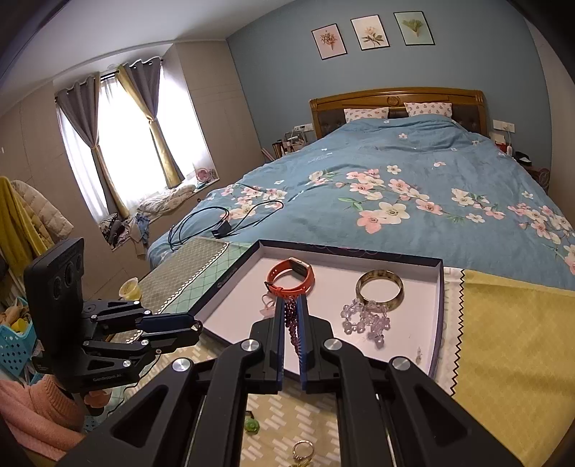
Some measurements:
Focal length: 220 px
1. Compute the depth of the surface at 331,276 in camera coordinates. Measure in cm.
30.8
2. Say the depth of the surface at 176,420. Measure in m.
0.043
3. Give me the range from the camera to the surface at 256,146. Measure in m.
2.763
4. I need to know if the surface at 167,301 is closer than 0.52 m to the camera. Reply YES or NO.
YES
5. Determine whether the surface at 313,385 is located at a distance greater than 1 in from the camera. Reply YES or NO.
YES
